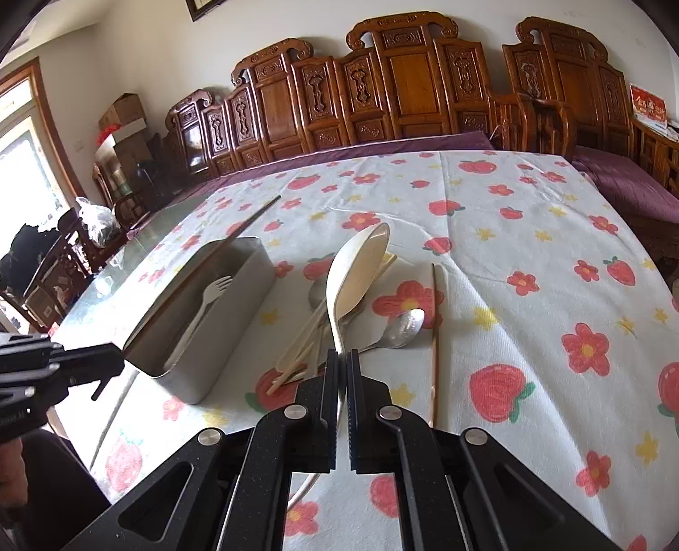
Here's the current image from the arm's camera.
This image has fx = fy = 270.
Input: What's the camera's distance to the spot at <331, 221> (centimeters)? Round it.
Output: Roughly 42 cm.
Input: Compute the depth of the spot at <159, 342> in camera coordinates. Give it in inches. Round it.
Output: Roughly 11 in.
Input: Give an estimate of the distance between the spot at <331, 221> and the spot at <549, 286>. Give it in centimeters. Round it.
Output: Roughly 32 cm.
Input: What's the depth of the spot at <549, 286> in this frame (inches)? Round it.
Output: Roughly 9 in.
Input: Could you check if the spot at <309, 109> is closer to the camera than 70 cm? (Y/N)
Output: N.
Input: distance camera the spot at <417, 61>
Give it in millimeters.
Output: Roughly 917 mm.
